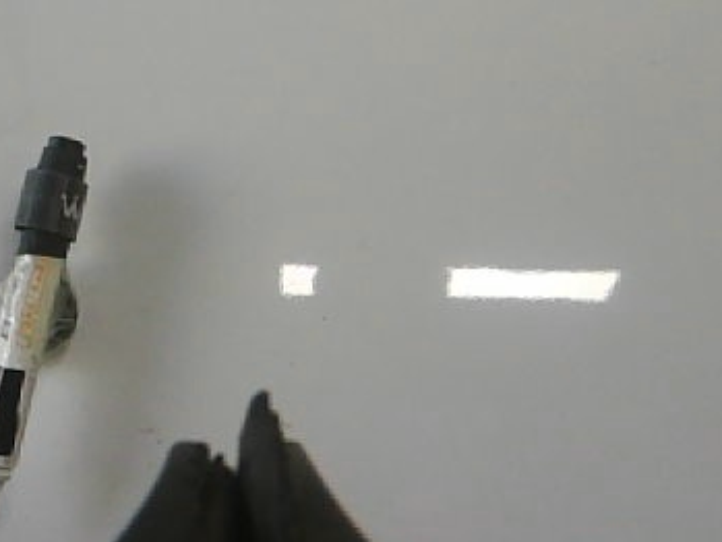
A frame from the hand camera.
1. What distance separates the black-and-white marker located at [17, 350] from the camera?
0.327 m.
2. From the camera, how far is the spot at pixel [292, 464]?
0.110 m.
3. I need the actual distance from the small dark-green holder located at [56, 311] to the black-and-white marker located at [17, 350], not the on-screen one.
0.022 m.
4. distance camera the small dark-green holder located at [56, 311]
0.343 m.
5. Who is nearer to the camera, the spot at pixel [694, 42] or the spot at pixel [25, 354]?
The spot at pixel [25, 354].
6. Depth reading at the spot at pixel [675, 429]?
0.381 m.
